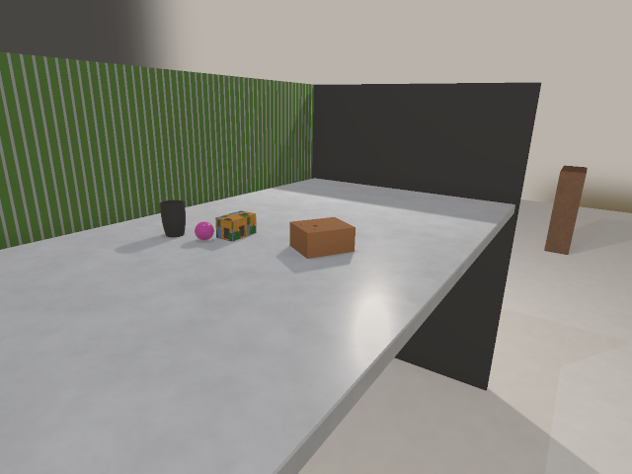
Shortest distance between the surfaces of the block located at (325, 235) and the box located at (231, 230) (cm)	11
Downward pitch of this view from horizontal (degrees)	18
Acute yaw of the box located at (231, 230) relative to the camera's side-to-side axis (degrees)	58
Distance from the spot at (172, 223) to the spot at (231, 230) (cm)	13
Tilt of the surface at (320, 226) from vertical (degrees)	89
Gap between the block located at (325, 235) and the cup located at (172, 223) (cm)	24
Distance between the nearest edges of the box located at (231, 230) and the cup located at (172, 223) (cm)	7
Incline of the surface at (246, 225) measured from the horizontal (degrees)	90
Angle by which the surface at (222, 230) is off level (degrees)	90
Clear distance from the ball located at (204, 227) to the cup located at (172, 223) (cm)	4
